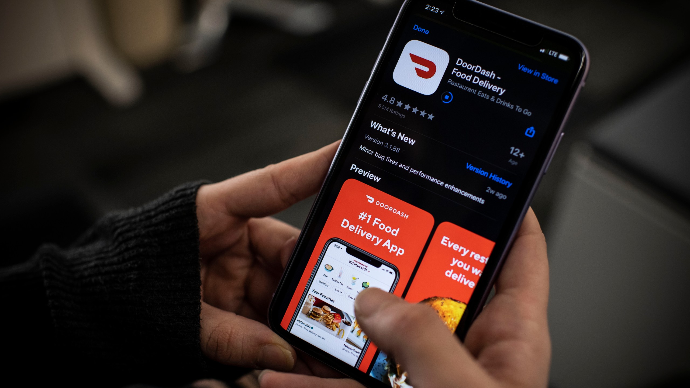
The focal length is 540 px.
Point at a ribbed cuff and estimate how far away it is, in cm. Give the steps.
Location: (132, 293)
Opposite edges: (110, 382), (170, 191)
Size in the image = sqrt((170 - 110)^2 + (382 - 191)^2) = 200 px
True size ≈ 8.2 cm
Distance from the camera = focal length * true size / size in the image = 540 * 8.2 / 200 = 22.1 cm
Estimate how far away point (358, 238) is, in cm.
21.6
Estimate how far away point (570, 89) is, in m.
0.199
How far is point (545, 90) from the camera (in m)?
0.202
